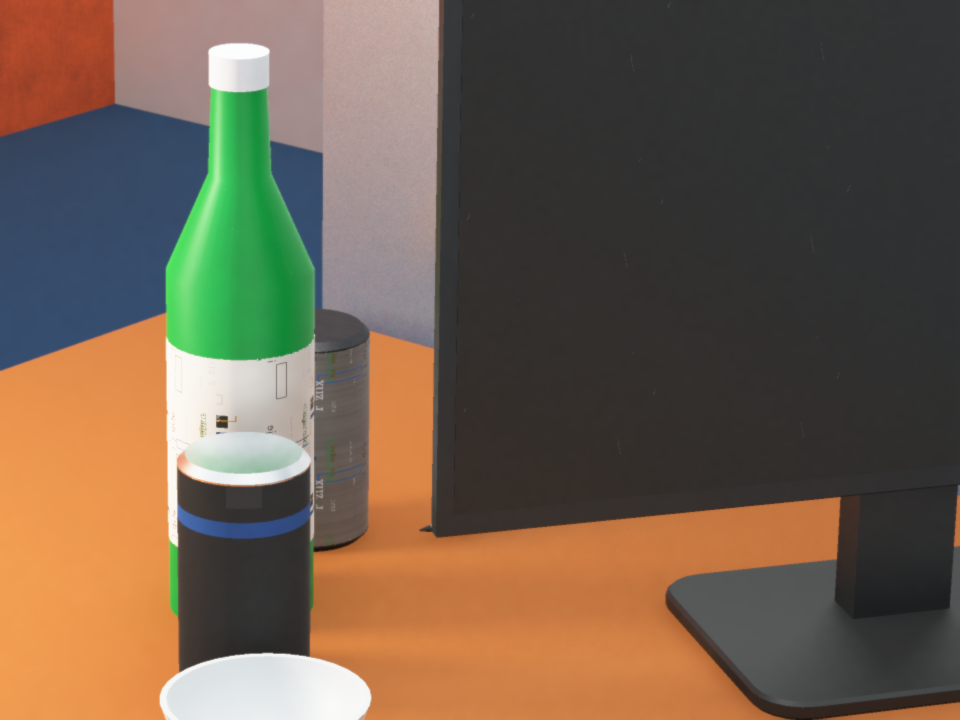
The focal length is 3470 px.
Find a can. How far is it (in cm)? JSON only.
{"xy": [243, 547], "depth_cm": 168.9}
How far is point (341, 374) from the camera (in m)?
1.87
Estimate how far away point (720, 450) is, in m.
1.74
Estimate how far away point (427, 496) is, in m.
1.99
